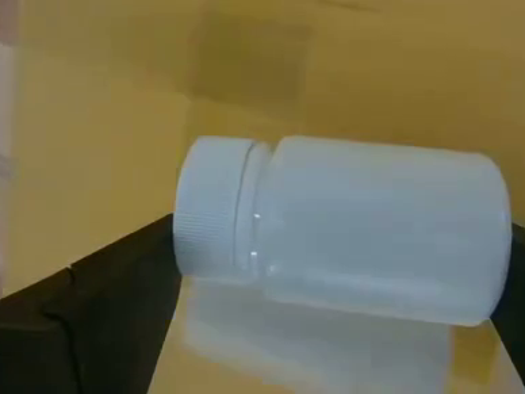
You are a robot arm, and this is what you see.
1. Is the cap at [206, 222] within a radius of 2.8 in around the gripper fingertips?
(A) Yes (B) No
A
